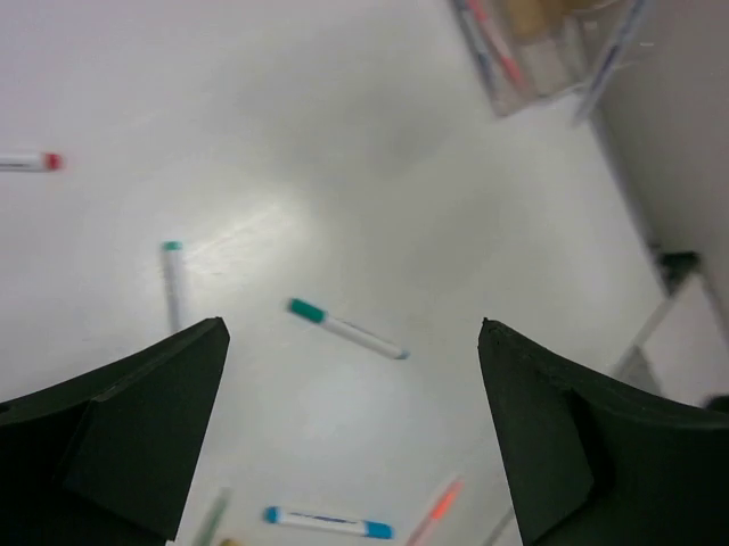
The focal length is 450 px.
[request] How far back from the lens is point (132, 464), in millimetres? Tell me briefly.
[reply] The camera is 92 mm from point (132, 464).
[request] How far back from the lens is point (211, 110), in millimetres? Tell me briefly.
[reply] The camera is 359 mm from point (211, 110).
[request] How far back from the lens is point (90, 291), in millimetres? Tell me briefly.
[reply] The camera is 311 mm from point (90, 291).
[request] How far back from the lens is point (702, 344), in millimetres? Tell me briefly.
[reply] The camera is 685 mm from point (702, 344).
